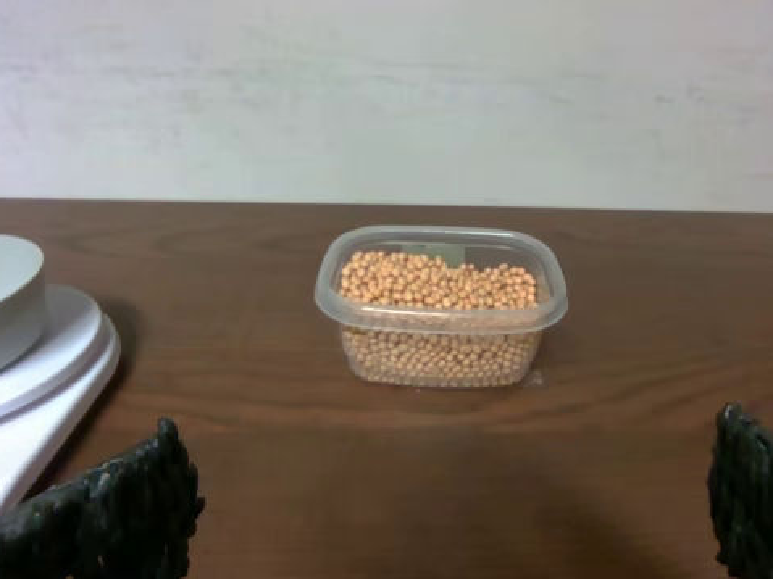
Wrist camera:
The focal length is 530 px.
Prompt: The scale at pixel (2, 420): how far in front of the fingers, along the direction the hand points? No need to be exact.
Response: 16 cm

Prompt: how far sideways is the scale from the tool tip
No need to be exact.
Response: 24 cm left

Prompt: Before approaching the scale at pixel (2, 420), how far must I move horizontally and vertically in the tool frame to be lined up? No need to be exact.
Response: 24 cm left; 11 cm down

